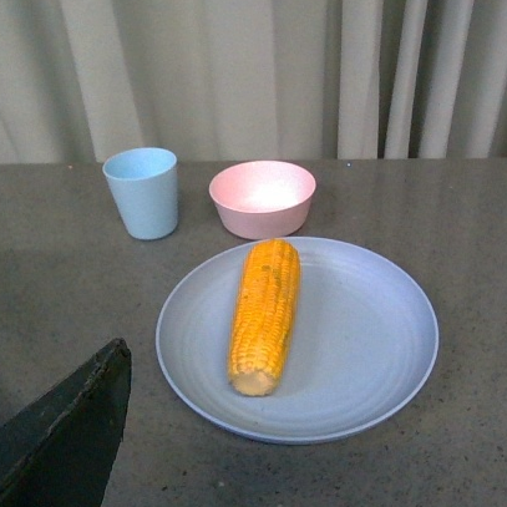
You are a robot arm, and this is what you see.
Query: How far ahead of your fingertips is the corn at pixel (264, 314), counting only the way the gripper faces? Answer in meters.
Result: Approximately 0.224 meters.
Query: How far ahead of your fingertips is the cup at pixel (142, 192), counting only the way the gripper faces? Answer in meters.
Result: Approximately 0.387 meters.
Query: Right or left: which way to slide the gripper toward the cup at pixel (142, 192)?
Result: Left for the cup at pixel (142, 192).
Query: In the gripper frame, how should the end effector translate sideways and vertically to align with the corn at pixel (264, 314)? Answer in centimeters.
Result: Move the gripper 3.0 centimeters to the left and 17.1 centimeters down.
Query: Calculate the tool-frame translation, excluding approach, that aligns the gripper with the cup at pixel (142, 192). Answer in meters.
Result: Aligning the claw with the cup at pixel (142, 192) in the gripper's frame takes 0.163 meters to the left and 0.144 meters down.
